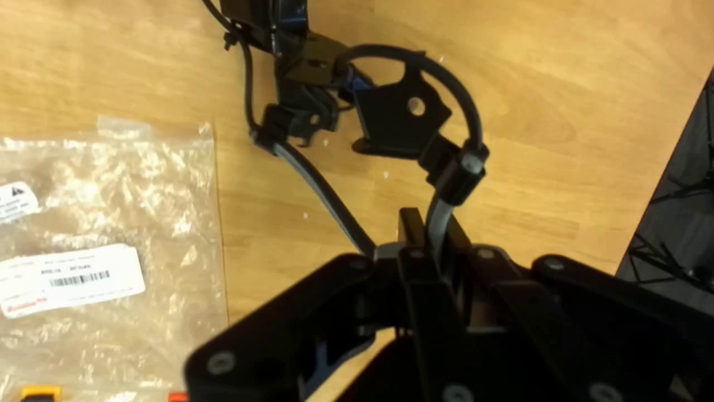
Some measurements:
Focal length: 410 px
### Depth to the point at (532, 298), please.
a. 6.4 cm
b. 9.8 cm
b

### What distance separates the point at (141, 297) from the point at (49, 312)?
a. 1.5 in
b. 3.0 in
b

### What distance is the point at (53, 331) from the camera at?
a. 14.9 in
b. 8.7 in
a

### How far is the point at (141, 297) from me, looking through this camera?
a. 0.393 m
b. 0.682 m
a

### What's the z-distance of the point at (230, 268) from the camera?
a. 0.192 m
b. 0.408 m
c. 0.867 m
b

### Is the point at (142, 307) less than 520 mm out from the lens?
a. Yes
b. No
a

